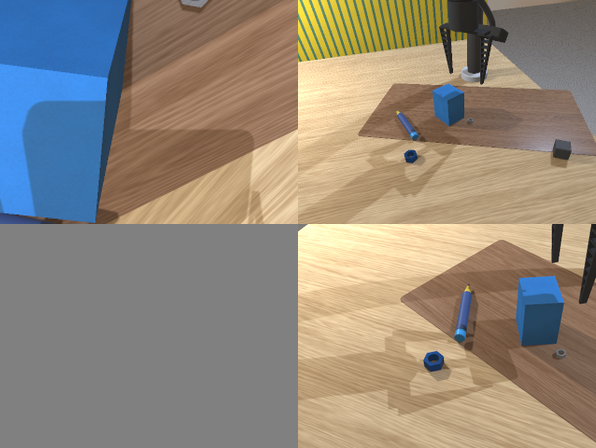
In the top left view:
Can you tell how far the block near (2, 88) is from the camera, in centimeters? 13.7 centimeters from the camera.
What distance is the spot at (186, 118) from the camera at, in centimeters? 23.4 centimeters, roughly.
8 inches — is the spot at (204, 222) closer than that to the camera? No.
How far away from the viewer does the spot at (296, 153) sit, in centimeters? The spot at (296, 153) sits about 24.3 centimeters away.
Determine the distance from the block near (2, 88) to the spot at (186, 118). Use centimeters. Roughly 11.2 centimeters in a straight line.
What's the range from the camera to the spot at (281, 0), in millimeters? It's 200 millimeters away.
